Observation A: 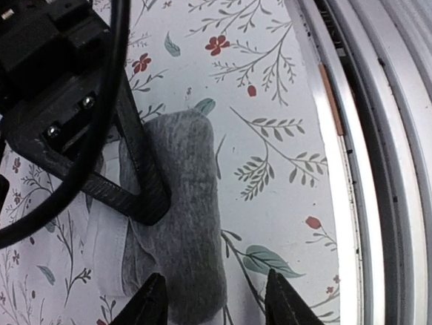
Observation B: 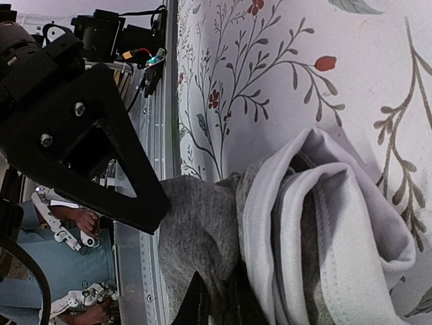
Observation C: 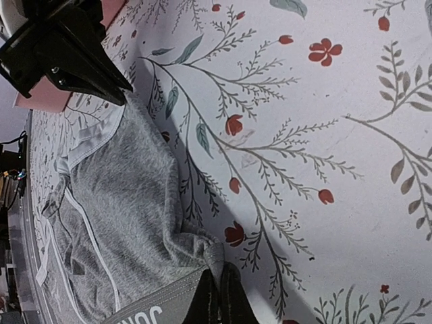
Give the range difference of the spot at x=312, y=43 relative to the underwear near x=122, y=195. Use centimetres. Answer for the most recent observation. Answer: -4.8 cm
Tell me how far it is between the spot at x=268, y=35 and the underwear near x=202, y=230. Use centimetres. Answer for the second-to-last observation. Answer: 11.2 cm
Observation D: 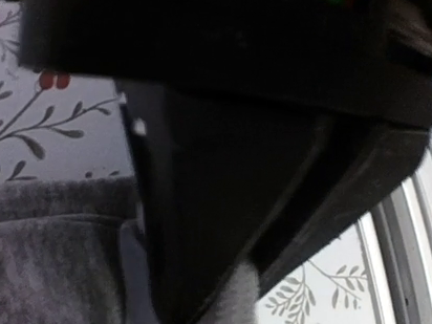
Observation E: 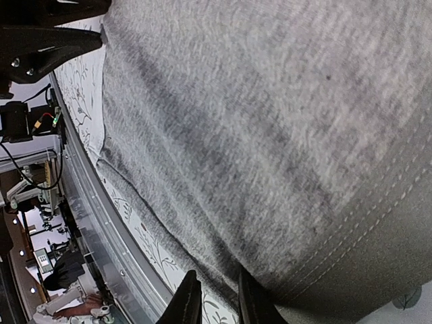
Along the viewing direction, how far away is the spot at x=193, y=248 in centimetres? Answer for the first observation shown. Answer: 11.5 cm
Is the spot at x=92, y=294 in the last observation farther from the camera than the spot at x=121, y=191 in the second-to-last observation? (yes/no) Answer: Yes
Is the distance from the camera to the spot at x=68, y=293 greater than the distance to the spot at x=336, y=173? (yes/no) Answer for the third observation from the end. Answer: Yes
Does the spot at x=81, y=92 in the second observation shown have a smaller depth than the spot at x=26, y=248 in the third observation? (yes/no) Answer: Yes
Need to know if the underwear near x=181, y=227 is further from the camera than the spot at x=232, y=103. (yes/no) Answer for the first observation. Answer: No
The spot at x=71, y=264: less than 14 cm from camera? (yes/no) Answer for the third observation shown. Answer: No
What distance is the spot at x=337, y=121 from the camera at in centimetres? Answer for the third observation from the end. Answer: 8.9 cm
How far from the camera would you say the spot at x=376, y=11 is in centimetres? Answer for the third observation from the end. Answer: 8.0 cm
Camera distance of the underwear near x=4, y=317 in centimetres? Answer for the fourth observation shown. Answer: 7.4 cm
